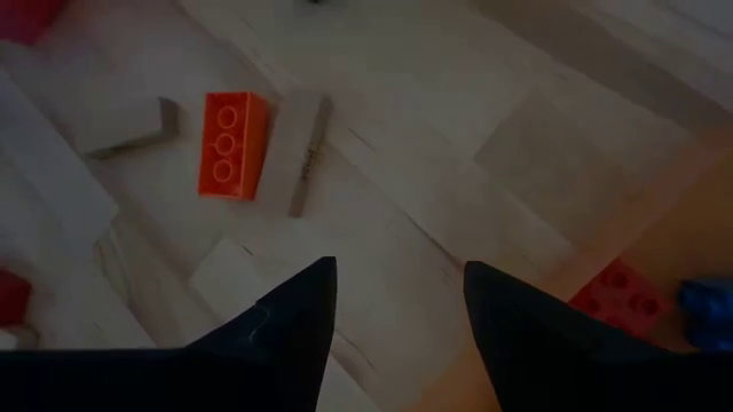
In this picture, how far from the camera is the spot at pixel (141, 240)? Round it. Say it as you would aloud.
Twenty-six centimetres
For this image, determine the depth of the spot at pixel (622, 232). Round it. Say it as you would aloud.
Eighteen centimetres
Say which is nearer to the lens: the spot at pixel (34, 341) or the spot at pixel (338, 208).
The spot at pixel (338, 208)
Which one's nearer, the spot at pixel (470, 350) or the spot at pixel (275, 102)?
The spot at pixel (470, 350)
